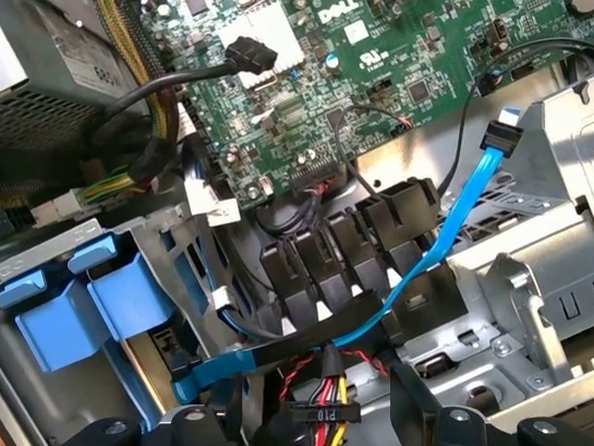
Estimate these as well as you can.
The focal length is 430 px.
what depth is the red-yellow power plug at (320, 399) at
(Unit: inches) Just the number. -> 5.6
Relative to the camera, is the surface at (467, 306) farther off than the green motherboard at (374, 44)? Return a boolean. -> False
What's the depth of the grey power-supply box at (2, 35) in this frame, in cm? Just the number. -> 13.8
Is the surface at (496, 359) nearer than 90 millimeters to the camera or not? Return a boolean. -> False
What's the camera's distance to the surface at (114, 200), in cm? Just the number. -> 24.4
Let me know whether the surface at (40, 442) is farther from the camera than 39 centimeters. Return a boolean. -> False
